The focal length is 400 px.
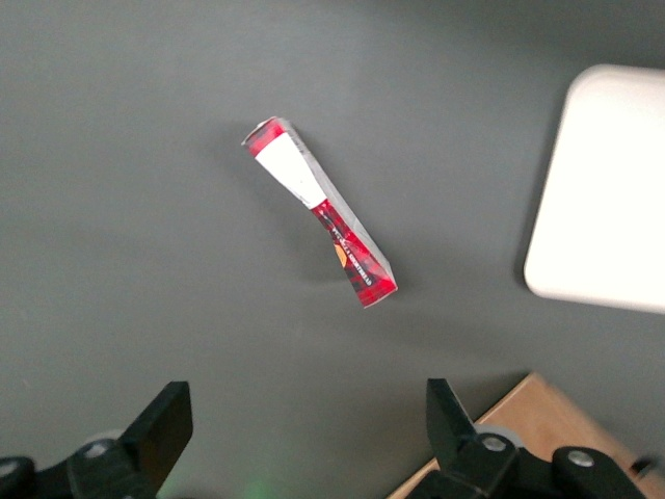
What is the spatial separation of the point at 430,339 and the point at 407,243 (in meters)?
0.138

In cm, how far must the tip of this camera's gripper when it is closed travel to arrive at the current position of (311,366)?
41.5

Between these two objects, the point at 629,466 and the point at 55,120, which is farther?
the point at 55,120

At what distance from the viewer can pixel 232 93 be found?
466mm

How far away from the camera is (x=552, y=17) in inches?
16.92

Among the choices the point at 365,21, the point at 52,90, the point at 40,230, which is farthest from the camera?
the point at 40,230

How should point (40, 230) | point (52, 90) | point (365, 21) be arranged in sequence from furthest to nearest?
point (40, 230)
point (52, 90)
point (365, 21)

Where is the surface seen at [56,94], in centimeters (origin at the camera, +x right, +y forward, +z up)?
(-33.1, 47.6, 19.1)

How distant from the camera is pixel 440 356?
55.1 centimetres

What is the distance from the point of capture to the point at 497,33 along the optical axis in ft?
1.432

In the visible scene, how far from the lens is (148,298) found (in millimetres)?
547

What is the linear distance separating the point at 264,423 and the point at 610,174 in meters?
0.565

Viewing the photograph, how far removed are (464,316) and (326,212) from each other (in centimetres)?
26.0

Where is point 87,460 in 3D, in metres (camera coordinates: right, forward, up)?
(-0.062, 0.100, -0.051)

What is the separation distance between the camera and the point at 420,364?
55.6cm

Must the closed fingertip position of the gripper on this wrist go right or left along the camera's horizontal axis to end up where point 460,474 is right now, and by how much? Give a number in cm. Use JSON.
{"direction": "right", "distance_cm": 4.0}

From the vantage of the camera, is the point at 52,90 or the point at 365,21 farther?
the point at 52,90

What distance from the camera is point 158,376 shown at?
58.2cm

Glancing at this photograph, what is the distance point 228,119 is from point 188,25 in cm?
10.7

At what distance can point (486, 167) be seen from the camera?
0.477m

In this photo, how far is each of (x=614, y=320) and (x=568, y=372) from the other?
0.300ft

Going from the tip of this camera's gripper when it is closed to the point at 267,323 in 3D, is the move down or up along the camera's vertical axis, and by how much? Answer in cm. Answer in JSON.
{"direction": "down", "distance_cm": 4.1}

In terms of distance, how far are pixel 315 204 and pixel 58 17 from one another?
1.214 ft

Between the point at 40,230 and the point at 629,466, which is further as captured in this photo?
the point at 40,230

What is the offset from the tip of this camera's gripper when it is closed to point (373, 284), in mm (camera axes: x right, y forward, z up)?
(51, 251, 22)

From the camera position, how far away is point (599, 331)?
529 millimetres

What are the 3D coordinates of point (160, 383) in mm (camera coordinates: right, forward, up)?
(-255, 585, -187)
